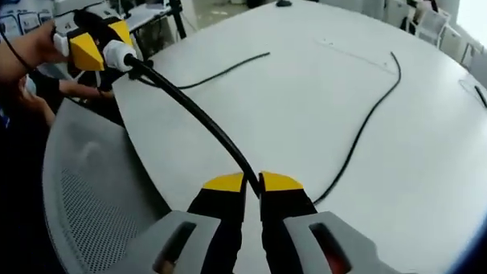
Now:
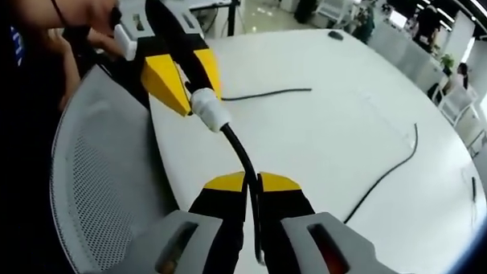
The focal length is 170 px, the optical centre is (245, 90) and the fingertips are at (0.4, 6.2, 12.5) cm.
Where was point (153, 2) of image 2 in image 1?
[79, 12]
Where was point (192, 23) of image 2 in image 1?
[110, 12]
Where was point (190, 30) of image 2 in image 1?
[106, 16]
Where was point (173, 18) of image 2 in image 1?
[94, 15]
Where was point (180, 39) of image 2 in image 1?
[98, 23]
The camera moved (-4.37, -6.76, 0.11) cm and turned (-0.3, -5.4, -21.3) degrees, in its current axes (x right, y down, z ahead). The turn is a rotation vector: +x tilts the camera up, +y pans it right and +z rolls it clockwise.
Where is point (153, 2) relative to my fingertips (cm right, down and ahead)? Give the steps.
Match in image 1: (79, 12)
Lens distortion: too large to triangulate
Estimated depth: about 13.8 cm
Right of the camera: about -9.5 cm
Down from the camera: about -8.9 cm
Offset = (right, down, depth) - fingertips = (-9.5, -8.9, 13.8) - (0.4, 6.2, 12.5) = (-9.9, -15.1, 1.3) cm
Between the fingers? no
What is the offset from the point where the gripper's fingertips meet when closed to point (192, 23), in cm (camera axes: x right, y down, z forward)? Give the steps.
Match in image 1: (110, 12)
Lens distortion: too large to triangulate
Estimated depth: about 15.0 cm
Right of the camera: about -5.2 cm
Down from the camera: about -6.4 cm
Offset = (right, down, depth) - fingertips = (-5.2, -6.4, 15.0) - (0.4, 6.2, 12.5) = (-5.6, -12.6, 2.5) cm
Between the fingers? no
